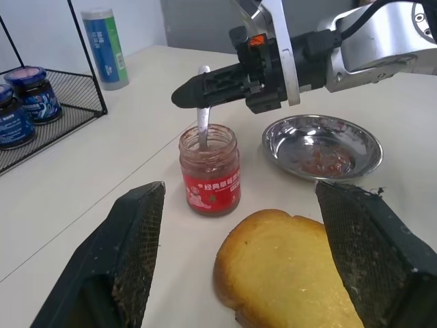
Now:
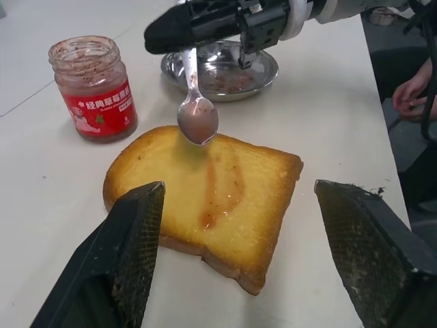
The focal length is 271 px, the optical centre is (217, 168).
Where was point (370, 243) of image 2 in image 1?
on the gripper
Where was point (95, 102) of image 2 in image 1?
[212, 184]
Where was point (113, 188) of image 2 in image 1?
[225, 275]
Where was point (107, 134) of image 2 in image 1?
[216, 210]
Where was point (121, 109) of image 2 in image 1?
[231, 189]
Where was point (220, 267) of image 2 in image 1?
out of view
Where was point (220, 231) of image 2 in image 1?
out of view
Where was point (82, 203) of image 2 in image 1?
[193, 278]
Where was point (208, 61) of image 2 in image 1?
[306, 135]
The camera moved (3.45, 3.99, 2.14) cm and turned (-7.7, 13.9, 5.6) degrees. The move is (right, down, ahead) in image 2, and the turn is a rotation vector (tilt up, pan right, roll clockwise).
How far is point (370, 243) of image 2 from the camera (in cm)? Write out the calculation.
Same point in image 1: it moves with the camera, so can't triangulate
Depth by eye ~ 6.8 cm
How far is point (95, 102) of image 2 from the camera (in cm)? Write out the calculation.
Same point in image 1: (212, 184)
Lens distortion: small
With the camera's turn undone = (212, 184) rotated by (7.7, -13.9, -5.6) degrees = (144, 151)
Shift in x = 144 - 95 = 49 px
Pixels from centre = 144 - 217 = -73 px
Depth = (focal length * move right - pixels from centre * move ahead) / shift = (271 * 3.45 - (-73) * 2.14) / 49 = (934.95 - (-156.22)) / 49 = 1091.17 / 49 = 22.3 cm
